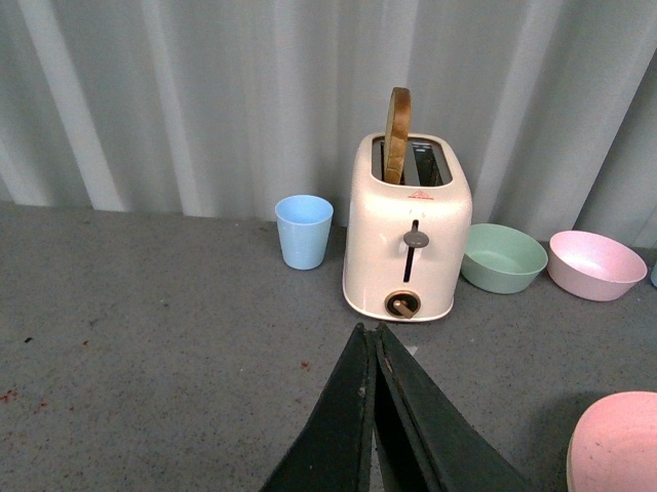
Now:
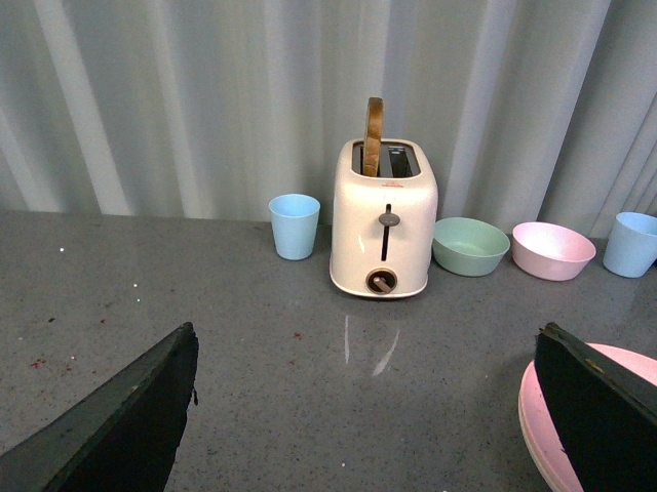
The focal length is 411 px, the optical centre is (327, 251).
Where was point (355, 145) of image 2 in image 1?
[375, 140]
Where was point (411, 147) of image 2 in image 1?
[439, 144]
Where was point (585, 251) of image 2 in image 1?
[634, 270]
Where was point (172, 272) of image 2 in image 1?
[167, 281]
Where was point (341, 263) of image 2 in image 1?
[356, 282]
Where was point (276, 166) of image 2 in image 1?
[284, 162]
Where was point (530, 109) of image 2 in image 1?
[578, 102]
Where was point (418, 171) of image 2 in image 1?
[449, 177]
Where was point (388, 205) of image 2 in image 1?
[415, 221]
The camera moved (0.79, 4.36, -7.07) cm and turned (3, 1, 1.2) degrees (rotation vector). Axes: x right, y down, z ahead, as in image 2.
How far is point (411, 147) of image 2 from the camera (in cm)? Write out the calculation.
Match in image 1: (439, 144)
Lens distortion: small
Corrected for the turn = (439, 144) rotated by (-3, -1, -1.2) degrees = (428, 165)
Parallax in y = 165 − 147 = 18 px
Pixels from centre = 165 − 251 = -86 px
Depth = (focal length × move down − pixels from centre × move ahead) ÷ parallax = (411 × 4.36 − (-86) × (-7.07)) ÷ 18 = (1791.96 − 608.02) ÷ 18 = 1183.94 ÷ 18 = 65.8 cm
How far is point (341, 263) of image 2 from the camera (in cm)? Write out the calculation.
Match in image 1: (356, 282)
Lens distortion: small
Corrected for the turn = (356, 282) rotated by (-3, -1, -1.2) degrees = (350, 303)
Parallax in y = 303 − 263 = 40 px
Pixels from centre = 303 − 251 = 52 px
Depth = (focal length × move down − pixels from centre × move ahead) ÷ parallax = (411 × 4.36 − 52 × (-7.07)) ÷ 40 = (1791.96 − (-367.64)) ÷ 40 = 2159.6 ÷ 40 = 54.0 cm
